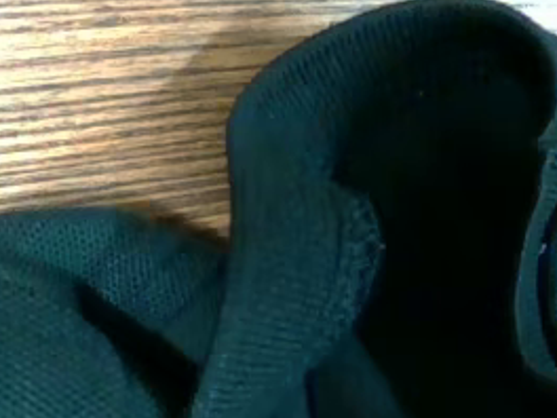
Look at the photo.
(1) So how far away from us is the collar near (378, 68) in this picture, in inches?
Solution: 4
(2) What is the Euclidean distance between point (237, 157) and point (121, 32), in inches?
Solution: 1
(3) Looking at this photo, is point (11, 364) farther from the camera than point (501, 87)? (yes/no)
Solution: no
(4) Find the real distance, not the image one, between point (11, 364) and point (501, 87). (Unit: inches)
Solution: 3
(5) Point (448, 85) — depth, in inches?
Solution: 4
